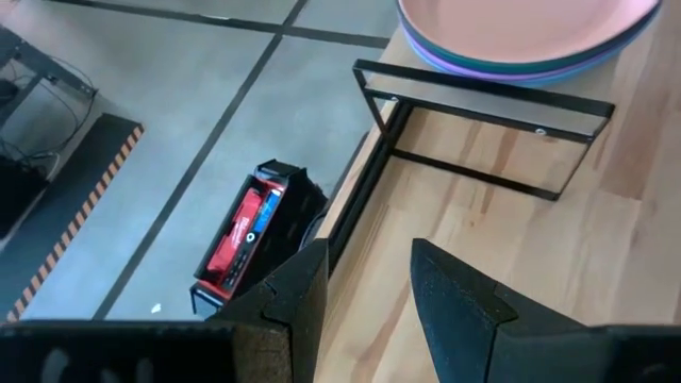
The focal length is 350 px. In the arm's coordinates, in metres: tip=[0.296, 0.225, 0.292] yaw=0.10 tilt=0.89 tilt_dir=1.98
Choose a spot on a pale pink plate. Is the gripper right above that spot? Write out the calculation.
Pale pink plate: pixel (497, 31)
Where the gripper would land: (453, 339)
Gap right in the image ≈ 0.080 m
Gap up in the image ≈ 0.210 m
Image right, in the arm's axes = (cos(yaw), sin(yaw)) = (cos(0.10), sin(0.10)) = (0.995, 0.100)
Image up, in the arm's axes = (-sin(yaw), cos(yaw)) = (-0.100, 0.995)
Move = gap right · image right + gap up · image up = 0.080 · (0.995, 0.100) + 0.210 · (-0.100, 0.995) = (0.059, 0.217) m
New position = tip + move = (0.296, 0.225) + (0.059, 0.217) = (0.355, 0.442) m
Length of the move = √(0.059² + 0.217²) = 0.225 m
Lined up (within 0.02 m)? 0.225 ≥ 0.02, so no
